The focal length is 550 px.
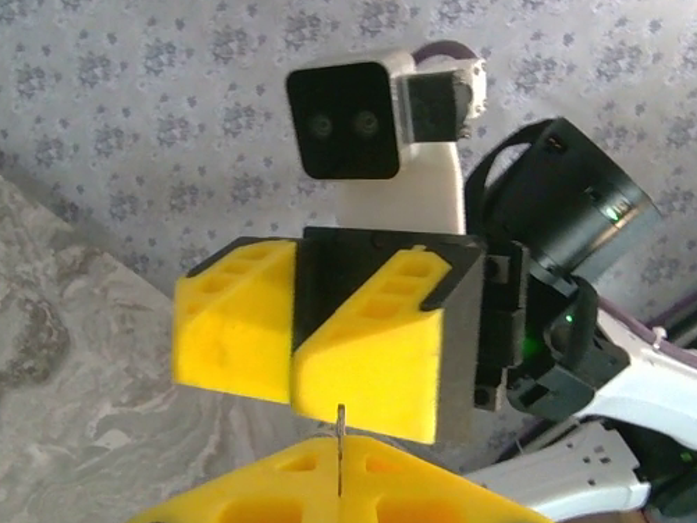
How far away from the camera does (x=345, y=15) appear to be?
60.8 cm

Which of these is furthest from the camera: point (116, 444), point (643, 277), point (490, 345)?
point (643, 277)

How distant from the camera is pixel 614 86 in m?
0.615

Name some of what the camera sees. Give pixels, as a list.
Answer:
- key [340,433]

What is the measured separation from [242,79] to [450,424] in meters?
0.583

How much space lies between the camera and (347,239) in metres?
0.201

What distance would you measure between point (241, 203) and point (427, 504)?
2.180ft

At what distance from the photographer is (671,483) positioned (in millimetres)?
434

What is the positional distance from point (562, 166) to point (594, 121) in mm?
449

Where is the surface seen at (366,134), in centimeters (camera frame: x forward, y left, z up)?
(19.2, -0.6, 4.5)

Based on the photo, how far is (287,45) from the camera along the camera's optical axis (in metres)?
0.625

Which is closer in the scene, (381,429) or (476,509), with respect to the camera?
(476,509)

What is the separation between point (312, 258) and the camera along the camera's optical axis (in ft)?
0.662

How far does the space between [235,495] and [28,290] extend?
0.586 meters

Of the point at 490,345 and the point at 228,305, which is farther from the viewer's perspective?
the point at 490,345

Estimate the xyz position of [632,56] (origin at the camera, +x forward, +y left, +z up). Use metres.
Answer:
(0.601, -0.309, 0.224)

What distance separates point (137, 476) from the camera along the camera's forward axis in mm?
493

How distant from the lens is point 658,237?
682 mm
